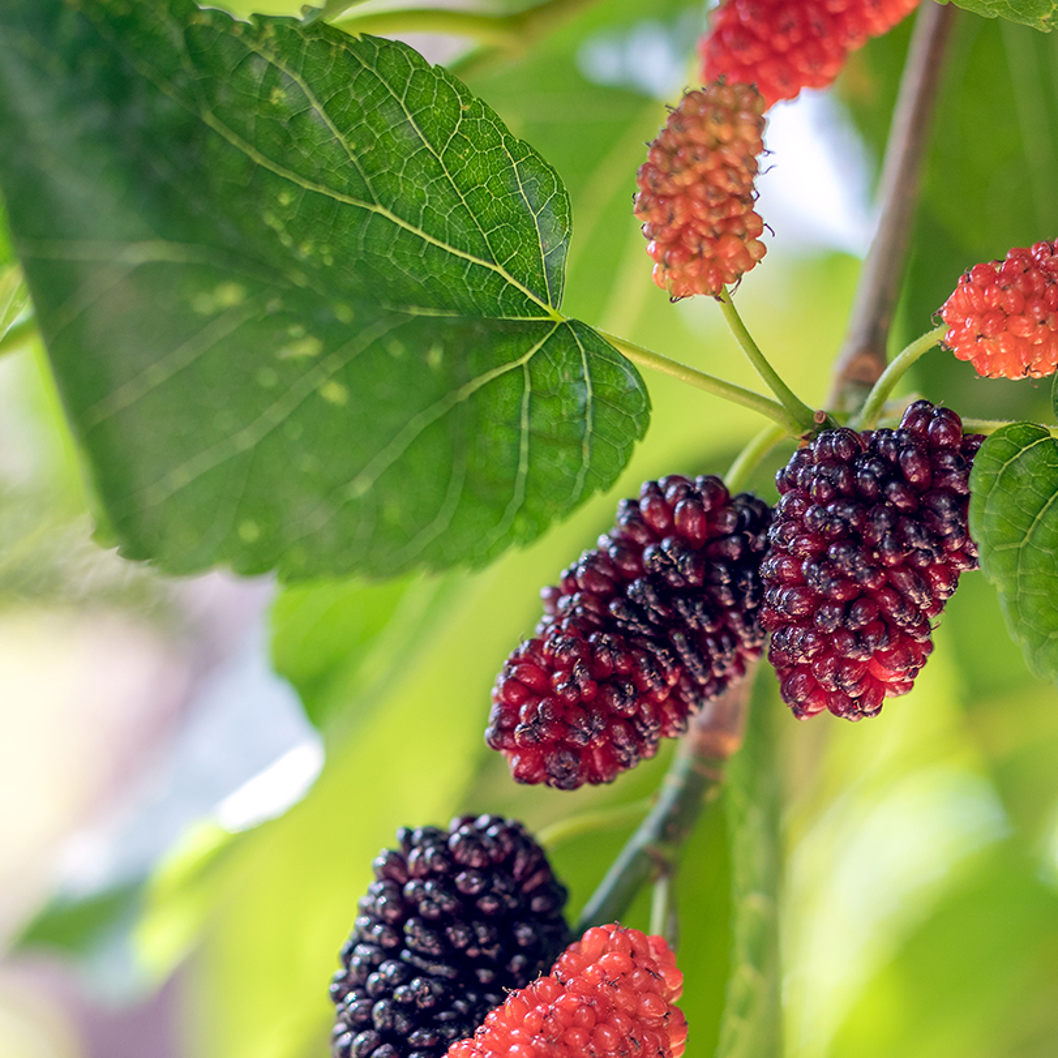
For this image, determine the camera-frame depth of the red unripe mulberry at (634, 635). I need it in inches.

5.2 in

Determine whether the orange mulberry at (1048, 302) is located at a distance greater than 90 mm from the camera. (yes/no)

Yes

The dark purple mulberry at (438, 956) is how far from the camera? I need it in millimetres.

136 mm

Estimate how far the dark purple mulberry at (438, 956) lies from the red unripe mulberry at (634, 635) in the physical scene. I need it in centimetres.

2.9 cm

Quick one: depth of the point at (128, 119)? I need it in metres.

0.112 m

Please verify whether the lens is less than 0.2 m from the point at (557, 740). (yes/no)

Yes

